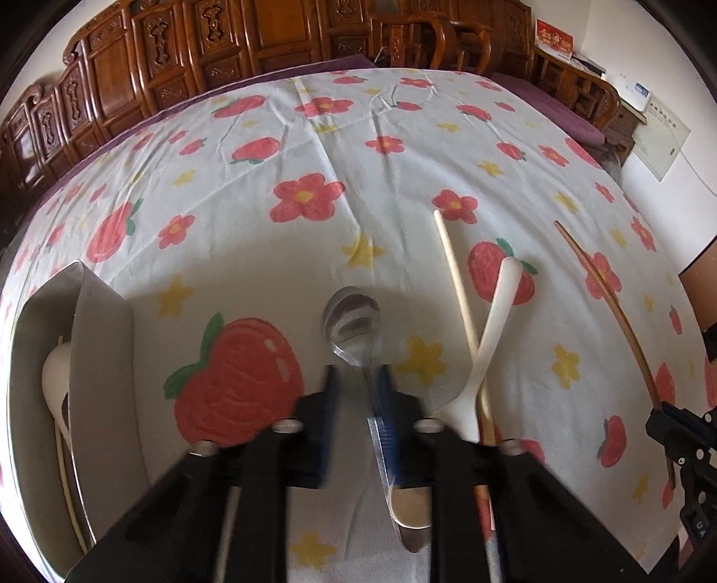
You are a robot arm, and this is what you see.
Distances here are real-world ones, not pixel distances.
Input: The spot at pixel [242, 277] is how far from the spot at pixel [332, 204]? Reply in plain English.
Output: That's roughly 3.1 in.
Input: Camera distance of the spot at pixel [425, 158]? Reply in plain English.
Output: About 8.2 in from the camera.
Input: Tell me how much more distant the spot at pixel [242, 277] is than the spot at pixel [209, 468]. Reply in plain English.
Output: 3.8 in, approximately.
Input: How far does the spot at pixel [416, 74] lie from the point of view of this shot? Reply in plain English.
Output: About 13.5 in from the camera.
